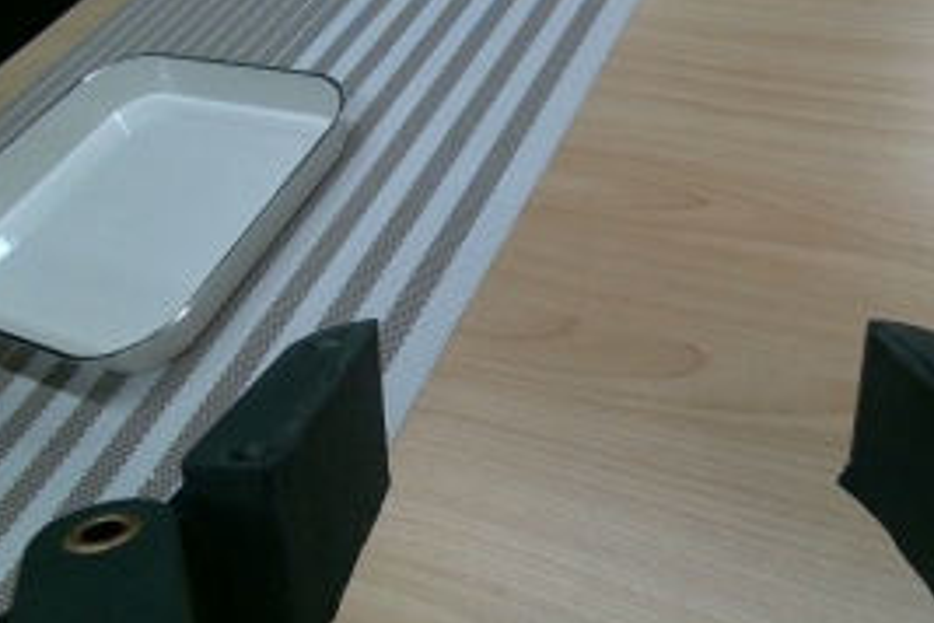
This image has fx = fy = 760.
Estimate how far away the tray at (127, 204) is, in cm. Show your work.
Actual span: about 14.8 cm
Edge pixels: (5, 330), (267, 68)
Span in pixels = sqrt((267 - 5)^2 + (330 - 68)^2) = 371 px
Distance = focal length * actual span / span in pixels = 760 * 14.8 / 371 = 30.3 cm
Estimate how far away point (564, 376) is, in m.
0.23
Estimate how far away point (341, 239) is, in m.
0.28
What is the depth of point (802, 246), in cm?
24.4
